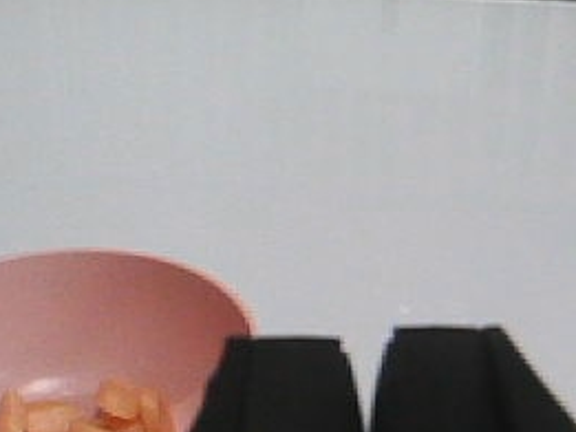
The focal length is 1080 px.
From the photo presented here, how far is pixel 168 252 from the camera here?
0.525 m

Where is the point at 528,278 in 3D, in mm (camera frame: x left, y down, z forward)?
(-112, 29, 506)

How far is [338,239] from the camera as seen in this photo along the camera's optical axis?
536mm

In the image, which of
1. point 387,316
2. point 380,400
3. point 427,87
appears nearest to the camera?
point 380,400

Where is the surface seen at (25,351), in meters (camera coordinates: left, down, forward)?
(0.095, 0.049, 0.409)

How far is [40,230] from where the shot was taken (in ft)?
1.780

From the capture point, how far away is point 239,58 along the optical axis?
2.483ft

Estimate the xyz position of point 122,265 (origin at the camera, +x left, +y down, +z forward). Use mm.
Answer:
(62, 18, 413)

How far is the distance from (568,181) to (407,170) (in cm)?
8.9

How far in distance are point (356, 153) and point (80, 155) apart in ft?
0.513

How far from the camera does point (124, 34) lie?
80.1cm

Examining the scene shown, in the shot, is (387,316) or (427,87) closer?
(387,316)

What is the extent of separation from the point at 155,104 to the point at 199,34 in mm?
137

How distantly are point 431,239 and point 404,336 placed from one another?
16.76 inches

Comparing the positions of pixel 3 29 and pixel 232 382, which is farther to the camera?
pixel 3 29

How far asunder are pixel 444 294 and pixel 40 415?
7.40 inches

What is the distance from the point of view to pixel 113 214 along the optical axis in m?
0.557

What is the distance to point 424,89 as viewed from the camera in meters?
0.711

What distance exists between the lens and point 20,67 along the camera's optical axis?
0.740 metres

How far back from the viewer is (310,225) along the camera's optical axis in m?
0.549

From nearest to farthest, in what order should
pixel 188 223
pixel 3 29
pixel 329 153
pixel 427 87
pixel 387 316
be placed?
pixel 387 316 < pixel 188 223 < pixel 329 153 < pixel 427 87 < pixel 3 29

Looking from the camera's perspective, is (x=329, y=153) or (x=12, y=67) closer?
(x=329, y=153)

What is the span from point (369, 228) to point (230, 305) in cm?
17.3
